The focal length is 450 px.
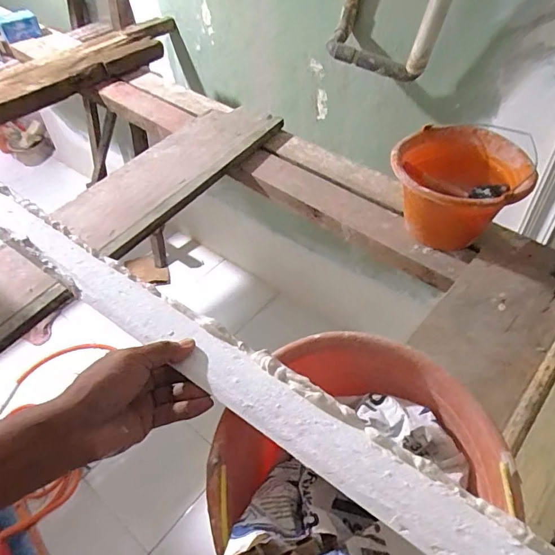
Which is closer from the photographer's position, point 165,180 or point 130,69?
point 165,180

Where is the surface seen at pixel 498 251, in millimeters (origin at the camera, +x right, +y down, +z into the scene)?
(431, -51, 874)

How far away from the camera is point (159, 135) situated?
4.423 feet

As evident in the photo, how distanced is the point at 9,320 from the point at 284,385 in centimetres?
60.1

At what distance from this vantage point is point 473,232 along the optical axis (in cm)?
86.3

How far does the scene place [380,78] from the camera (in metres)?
1.19

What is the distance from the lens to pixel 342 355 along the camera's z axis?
511 mm

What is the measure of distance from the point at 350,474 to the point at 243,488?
0.11 metres

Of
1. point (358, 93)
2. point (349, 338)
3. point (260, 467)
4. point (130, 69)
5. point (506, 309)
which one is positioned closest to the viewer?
point (260, 467)

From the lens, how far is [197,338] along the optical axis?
461 mm

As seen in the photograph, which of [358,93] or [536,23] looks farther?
[358,93]

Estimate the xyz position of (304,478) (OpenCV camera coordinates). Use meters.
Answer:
(0.027, 0.202, 0.451)

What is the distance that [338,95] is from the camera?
138.0 centimetres

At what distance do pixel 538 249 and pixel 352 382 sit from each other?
624mm

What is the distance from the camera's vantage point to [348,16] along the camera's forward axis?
118.0cm

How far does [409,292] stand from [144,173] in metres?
1.10

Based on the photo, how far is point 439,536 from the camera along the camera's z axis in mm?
337

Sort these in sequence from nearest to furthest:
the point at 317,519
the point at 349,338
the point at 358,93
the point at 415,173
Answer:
the point at 317,519 < the point at 349,338 < the point at 415,173 < the point at 358,93

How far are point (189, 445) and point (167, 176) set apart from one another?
1.08 meters

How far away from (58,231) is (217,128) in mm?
731

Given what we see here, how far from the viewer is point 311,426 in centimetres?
39.5

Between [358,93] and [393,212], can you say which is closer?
[393,212]

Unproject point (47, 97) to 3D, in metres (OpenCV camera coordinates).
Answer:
(-0.695, -0.544, 1.354)
